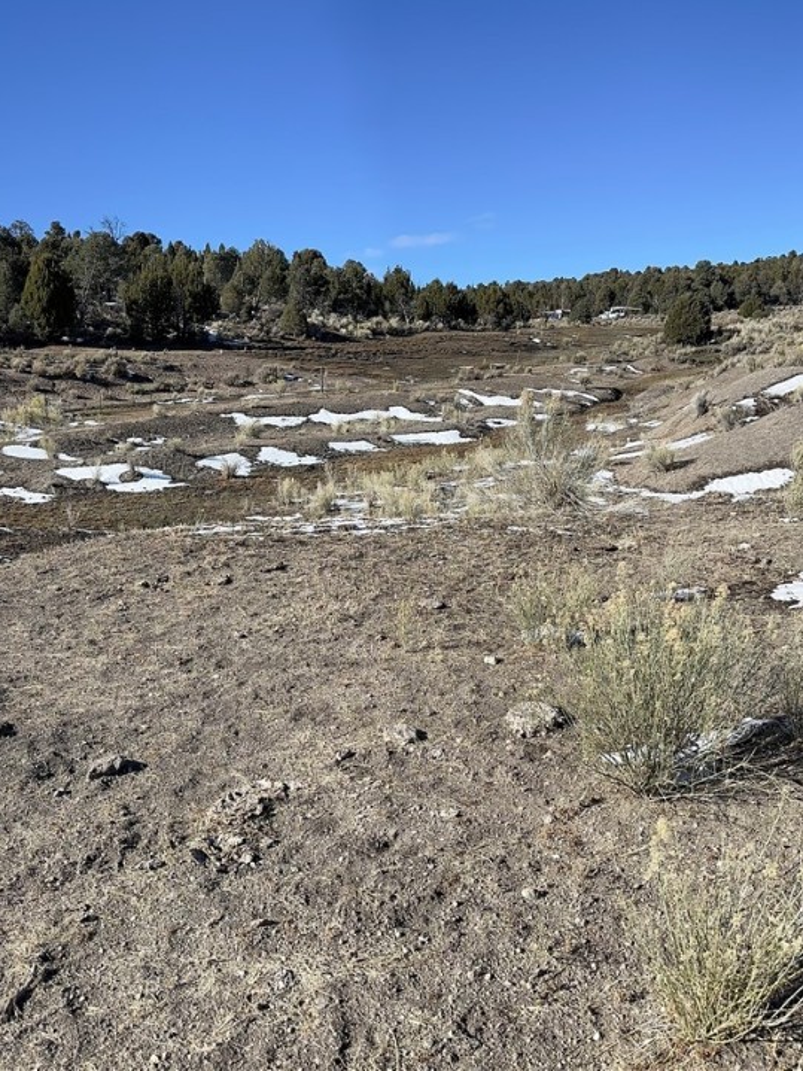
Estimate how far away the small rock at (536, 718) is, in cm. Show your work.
Edges: (504, 724), (566, 714)
True size ≈ 31.1 cm
Apparent size = √((566 - 504)² + (724 - 714)²) = 63 px
Focal length ≈ 790 px
Distance from the camera = focal length · true size / apparent size = 790 · 31.1 / 63 = 390.0 cm
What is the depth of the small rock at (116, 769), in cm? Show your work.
Edges: (86, 777), (146, 764)
True size ≈ 29.9 cm
Apparent size = √((146 - 86)² + (777 - 764)²) = 61 px
Distance from the camera = focal length · true size / apparent size = 790 · 29.9 / 61 = 387.2 cm
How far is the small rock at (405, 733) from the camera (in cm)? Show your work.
Edges: (383, 735), (427, 735)
True size ≈ 21.7 cm
Apparent size = 427 - 383 = 44 px
Distance from the camera = focal length · true size / apparent size = 790 · 21.7 / 44 = 389.6 cm
